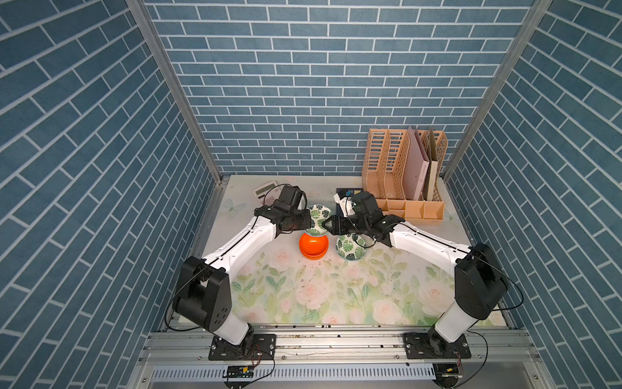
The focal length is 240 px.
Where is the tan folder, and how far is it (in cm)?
(432, 180), 94.8 cm
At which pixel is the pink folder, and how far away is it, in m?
(415, 179), 0.975 m
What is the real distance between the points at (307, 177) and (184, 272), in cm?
84.7
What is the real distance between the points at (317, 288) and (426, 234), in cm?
47.5
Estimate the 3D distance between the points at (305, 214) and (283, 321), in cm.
37.2
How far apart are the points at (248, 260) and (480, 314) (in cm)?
48.6
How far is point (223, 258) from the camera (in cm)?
47.4
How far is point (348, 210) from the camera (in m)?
0.785
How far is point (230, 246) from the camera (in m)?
0.501
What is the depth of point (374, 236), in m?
0.651
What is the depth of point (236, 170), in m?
1.243
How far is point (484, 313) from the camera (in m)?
0.459
